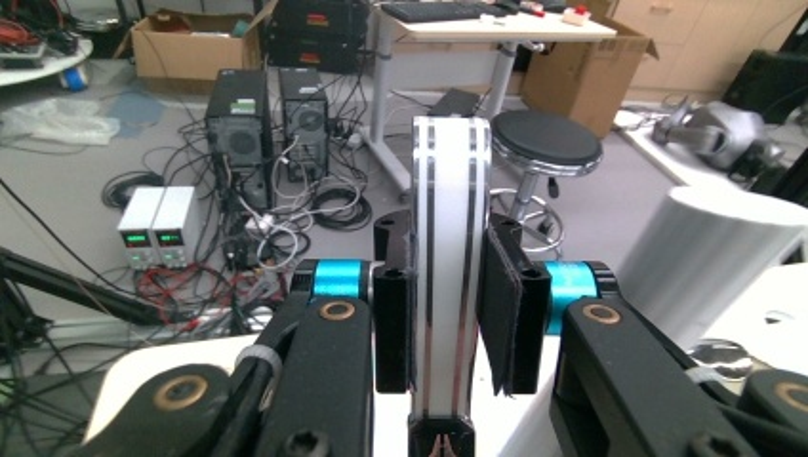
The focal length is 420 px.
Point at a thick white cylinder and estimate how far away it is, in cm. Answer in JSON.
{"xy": [723, 233], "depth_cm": 6.8}
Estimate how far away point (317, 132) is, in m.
1.50
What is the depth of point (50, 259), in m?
1.21
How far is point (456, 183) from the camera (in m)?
0.09
